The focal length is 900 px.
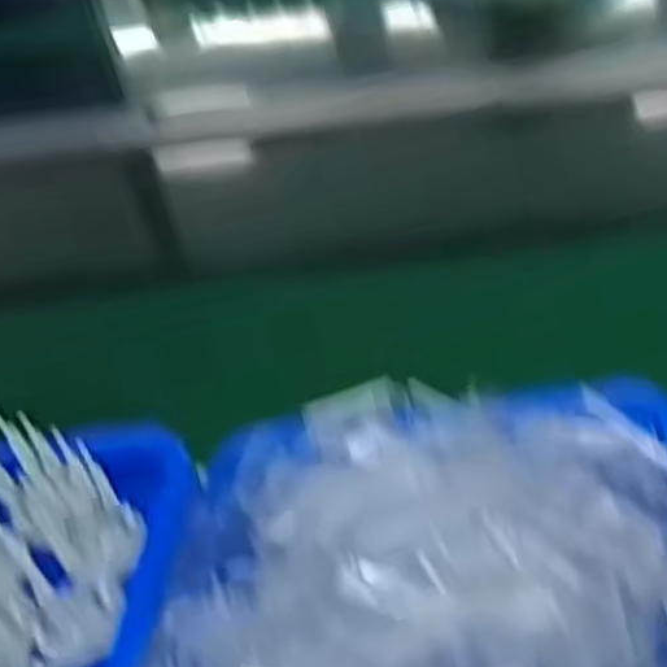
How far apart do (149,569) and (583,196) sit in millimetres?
947

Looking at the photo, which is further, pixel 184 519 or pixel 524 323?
pixel 524 323

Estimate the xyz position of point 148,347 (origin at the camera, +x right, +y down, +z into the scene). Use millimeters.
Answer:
(-220, 17, 1183)

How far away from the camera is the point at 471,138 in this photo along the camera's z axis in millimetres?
1259

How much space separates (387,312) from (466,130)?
28.0 cm

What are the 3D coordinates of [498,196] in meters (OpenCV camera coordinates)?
(0.238, -0.196, 1.269)

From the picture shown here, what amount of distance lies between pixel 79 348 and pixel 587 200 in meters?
0.678

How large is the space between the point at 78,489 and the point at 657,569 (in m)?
0.267

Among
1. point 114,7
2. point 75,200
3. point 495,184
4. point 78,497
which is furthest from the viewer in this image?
point 114,7

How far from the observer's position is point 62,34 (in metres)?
1.150

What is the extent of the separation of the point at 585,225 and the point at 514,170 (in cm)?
12.7

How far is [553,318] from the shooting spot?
1.270m

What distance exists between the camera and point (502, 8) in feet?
4.469

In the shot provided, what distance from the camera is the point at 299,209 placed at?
50.18 inches

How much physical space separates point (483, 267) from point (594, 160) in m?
0.221

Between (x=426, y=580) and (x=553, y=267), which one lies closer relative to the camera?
(x=426, y=580)

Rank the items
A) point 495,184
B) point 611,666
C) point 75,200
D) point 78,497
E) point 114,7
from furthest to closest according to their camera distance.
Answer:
point 114,7, point 495,184, point 75,200, point 78,497, point 611,666

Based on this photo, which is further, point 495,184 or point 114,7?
point 114,7

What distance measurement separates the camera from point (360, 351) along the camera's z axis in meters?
1.297

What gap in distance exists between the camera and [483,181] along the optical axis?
4.166 feet

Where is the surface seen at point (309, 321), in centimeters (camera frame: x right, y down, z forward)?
(-2.6, -1.7, 128.5)

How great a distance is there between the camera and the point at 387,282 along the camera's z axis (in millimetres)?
1304

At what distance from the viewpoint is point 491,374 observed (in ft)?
4.247
